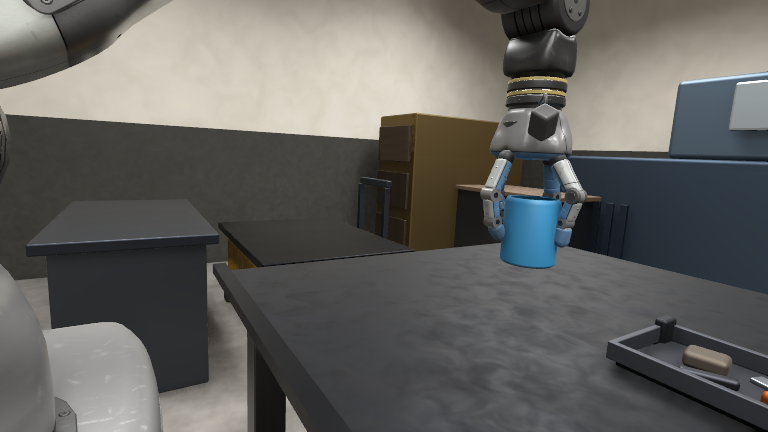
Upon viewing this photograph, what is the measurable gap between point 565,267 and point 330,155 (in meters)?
3.733

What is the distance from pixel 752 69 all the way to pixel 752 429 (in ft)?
15.471

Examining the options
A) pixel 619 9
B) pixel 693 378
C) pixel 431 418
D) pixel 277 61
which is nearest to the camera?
pixel 431 418

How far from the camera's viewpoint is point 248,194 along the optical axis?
4249 millimetres

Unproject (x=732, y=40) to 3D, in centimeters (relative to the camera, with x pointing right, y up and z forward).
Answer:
(333.4, 167.9, 388.8)

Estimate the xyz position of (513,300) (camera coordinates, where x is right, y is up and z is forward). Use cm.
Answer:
(28.7, -18.7, 90.0)

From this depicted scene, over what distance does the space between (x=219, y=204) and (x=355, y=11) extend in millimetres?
2594

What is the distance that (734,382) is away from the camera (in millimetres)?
549

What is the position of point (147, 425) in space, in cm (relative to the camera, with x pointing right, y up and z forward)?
(-13.6, -12.0, 23.3)

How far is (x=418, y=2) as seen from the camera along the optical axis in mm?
4950

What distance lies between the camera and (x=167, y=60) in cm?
370.1

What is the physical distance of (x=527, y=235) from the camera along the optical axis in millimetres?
403

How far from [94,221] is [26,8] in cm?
233.3

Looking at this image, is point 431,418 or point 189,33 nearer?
point 431,418

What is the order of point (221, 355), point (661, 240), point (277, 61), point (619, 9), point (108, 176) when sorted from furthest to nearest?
point (619, 9), point (277, 61), point (108, 176), point (661, 240), point (221, 355)

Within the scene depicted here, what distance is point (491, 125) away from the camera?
4.525 meters

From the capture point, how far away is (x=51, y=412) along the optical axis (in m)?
0.210

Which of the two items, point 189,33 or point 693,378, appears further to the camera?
point 189,33

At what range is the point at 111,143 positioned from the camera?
3.575 m

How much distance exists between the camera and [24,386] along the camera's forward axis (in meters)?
0.186

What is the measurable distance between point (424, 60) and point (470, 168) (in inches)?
64.60

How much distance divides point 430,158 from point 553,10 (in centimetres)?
381.4

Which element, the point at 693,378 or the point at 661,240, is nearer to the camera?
the point at 693,378
